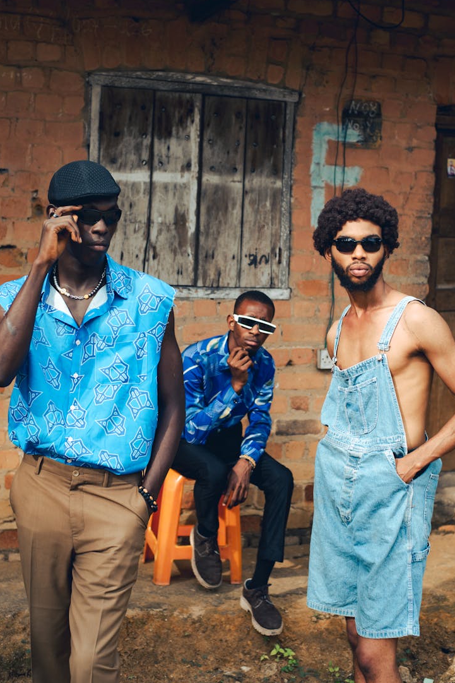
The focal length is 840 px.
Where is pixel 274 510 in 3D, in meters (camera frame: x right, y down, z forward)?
(0.25, 0.90, 4.48)

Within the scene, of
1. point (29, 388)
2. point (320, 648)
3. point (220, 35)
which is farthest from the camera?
point (220, 35)

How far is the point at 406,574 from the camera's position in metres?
2.96

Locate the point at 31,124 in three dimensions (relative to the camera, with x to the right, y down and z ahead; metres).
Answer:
(-1.16, -1.28, 4.99)

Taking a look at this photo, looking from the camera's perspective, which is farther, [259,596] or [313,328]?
[313,328]

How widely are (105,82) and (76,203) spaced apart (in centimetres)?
243

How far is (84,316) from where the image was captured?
2902mm

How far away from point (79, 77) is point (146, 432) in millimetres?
2903

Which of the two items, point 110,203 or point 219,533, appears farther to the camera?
point 219,533

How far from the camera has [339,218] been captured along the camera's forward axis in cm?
317

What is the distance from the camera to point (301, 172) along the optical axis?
216 inches

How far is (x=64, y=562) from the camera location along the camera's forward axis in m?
2.90

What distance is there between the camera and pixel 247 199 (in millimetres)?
5454

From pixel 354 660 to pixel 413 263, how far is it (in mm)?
3184

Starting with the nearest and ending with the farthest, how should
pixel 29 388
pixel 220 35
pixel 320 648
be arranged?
pixel 29 388
pixel 320 648
pixel 220 35

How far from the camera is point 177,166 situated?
5.30m

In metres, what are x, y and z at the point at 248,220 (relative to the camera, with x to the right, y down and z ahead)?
(0.14, -0.78, 5.47)

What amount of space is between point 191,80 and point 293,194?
37.9 inches

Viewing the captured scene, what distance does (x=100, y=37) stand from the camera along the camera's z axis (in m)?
5.02

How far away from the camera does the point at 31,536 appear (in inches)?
113

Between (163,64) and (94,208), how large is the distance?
256 cm

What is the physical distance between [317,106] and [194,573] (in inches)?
119

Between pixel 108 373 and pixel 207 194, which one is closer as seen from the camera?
pixel 108 373
